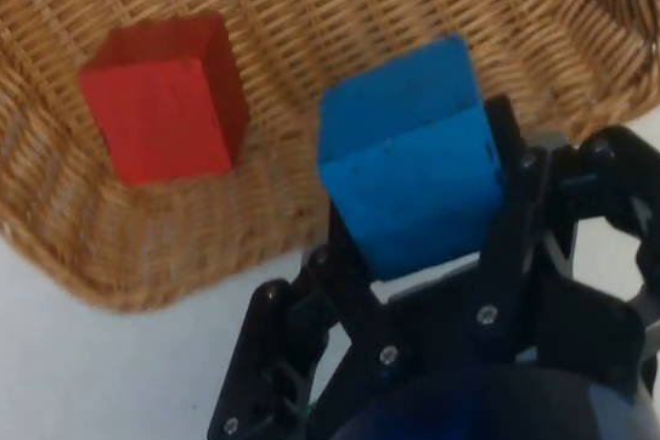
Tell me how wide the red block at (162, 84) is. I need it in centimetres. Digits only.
6.6
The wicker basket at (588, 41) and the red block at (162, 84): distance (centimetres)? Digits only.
17.1
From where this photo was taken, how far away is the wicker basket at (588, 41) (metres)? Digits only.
0.302
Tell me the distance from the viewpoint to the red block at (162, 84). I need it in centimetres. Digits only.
28.4
